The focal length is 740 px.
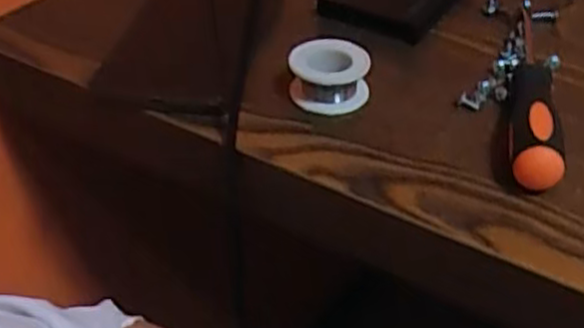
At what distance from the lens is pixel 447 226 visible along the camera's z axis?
0.324 metres

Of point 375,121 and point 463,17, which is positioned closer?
point 375,121

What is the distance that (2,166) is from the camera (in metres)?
0.563

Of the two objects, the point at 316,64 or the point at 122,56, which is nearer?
the point at 316,64

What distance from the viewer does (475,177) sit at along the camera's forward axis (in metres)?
0.352

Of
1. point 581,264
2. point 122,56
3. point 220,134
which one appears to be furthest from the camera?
point 122,56

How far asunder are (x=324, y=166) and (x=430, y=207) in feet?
0.194

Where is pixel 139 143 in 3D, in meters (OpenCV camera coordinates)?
(-0.085, -0.011, 0.434)

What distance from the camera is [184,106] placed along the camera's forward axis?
0.399 meters

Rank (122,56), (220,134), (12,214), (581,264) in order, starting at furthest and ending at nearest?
(12,214) → (122,56) → (220,134) → (581,264)

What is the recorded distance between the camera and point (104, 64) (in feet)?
1.462

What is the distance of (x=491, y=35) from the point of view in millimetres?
473

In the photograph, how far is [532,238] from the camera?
1.050 ft

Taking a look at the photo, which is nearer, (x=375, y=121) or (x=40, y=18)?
(x=375, y=121)

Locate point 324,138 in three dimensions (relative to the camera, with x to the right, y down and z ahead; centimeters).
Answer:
(1.8, -1.3, 38.4)

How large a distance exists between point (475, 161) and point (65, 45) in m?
0.255

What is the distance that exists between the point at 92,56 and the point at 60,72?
0.020m

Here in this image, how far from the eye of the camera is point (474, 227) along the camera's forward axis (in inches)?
12.80

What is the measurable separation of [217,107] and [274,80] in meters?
0.041

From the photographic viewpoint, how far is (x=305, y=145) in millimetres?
381

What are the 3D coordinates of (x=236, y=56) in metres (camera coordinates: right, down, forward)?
(-0.028, -0.057, 0.403)

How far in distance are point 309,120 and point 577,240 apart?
0.158m

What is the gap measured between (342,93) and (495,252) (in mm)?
127
